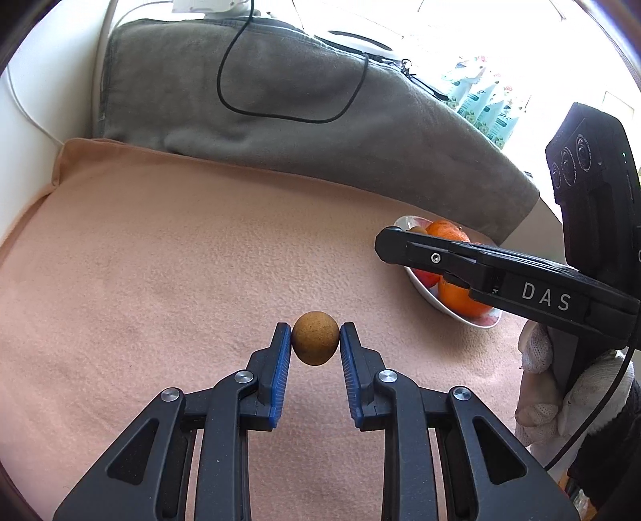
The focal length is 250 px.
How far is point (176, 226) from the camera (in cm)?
20.1
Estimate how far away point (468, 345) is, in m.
0.22
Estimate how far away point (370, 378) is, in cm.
7.9
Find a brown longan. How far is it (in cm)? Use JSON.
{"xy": [315, 338], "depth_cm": 11.5}
